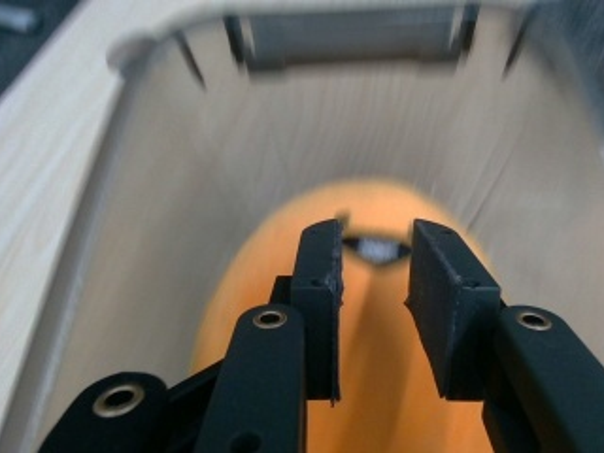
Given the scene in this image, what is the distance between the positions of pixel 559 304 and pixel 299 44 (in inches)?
7.59

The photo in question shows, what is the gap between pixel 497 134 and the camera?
27.1 cm

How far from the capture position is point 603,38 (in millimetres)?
265

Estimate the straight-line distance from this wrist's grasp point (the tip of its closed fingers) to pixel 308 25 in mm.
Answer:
102

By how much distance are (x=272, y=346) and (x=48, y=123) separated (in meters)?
0.344

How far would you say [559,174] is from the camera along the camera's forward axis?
251mm

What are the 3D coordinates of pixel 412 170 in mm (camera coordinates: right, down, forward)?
(74, -37, 268)

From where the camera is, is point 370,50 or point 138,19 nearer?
point 370,50

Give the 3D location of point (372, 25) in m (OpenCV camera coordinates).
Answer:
(0.028, -0.079, 0.158)

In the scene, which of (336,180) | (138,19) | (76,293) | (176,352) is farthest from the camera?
(138,19)

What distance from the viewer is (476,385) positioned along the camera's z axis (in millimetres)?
76

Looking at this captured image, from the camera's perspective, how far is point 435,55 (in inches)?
6.47

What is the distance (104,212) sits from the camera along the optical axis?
131mm

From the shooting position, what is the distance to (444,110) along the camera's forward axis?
0.287 metres

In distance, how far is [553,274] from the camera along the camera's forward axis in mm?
224

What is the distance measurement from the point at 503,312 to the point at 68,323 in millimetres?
108

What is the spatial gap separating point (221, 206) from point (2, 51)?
163.4 centimetres

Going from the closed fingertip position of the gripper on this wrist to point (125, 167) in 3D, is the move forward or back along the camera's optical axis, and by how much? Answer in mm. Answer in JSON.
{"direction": "forward", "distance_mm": 31}

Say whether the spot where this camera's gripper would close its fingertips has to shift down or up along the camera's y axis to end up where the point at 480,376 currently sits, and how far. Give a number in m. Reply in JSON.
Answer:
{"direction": "down", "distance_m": 0.022}

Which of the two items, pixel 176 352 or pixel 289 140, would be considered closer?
pixel 176 352

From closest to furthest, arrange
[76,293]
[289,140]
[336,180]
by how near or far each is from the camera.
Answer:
[76,293]
[336,180]
[289,140]

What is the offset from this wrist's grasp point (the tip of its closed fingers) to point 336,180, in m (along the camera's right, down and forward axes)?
(0.003, -0.037, 0.161)

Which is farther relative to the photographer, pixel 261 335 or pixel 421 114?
pixel 421 114

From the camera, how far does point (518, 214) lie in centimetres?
24.3

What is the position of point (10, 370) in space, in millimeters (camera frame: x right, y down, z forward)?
(-164, 82, 246)

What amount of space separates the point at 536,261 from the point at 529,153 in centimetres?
7.8
